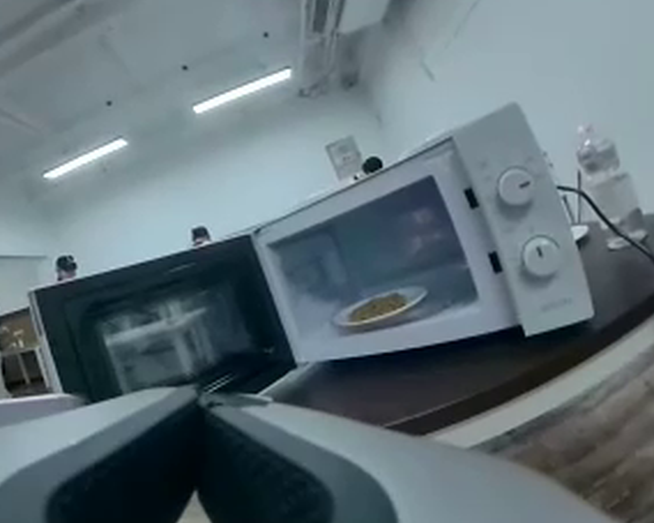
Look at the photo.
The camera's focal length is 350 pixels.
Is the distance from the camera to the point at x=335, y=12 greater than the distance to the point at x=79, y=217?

nope

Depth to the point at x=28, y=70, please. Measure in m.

2.16 meters

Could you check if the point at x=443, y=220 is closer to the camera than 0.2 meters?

nope

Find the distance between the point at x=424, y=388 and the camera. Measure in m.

0.41 meters

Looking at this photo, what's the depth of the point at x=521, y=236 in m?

0.38 meters

